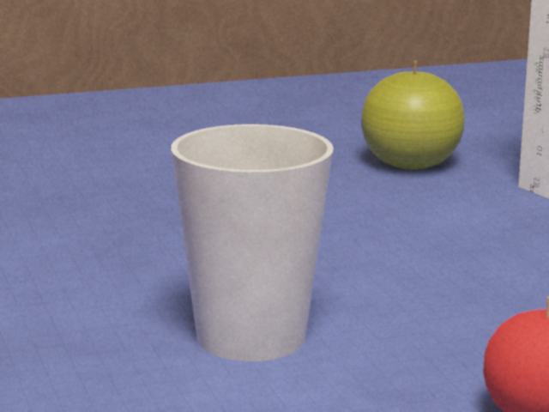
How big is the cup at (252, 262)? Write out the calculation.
Physical size ≈ 13.5 cm
Endpoints: (252, 124), (252, 360)
Apparent size = 360 − 124 = 236 px
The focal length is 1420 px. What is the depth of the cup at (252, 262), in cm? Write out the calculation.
Distance from the camera = focal length × physical size ÷ apparent size = 1420 × 13.5 ÷ 236 = 81.2 cm
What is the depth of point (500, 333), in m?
0.709
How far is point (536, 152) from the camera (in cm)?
105.0
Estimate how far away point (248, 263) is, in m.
0.758
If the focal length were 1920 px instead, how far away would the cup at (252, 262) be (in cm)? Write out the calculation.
Distance from the camera = focal length × physical size ÷ apparent size = 1920 × 13.5 ÷ 236 = 109.8 cm
